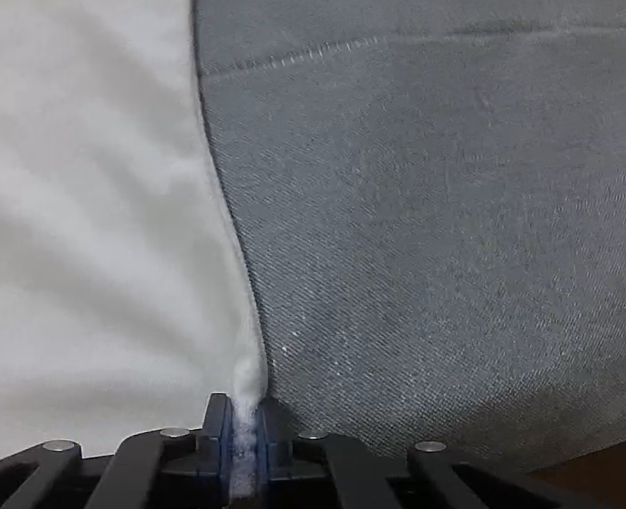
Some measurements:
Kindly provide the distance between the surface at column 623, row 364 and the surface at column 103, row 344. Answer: approximately 19 cm
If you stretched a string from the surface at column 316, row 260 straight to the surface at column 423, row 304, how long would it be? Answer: approximately 4 cm
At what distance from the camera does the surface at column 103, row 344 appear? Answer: approximately 17 cm
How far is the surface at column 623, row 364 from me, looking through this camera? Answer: approximately 17 cm
